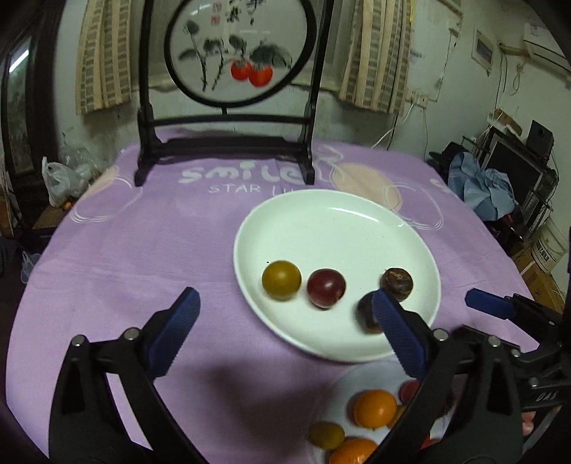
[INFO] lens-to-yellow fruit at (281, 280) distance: 7.7 inches.
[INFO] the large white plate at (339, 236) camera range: 11.9 inches.
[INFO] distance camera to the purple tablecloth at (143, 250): 9.3 inches.
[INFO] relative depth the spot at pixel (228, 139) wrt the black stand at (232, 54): 4.7 inches.
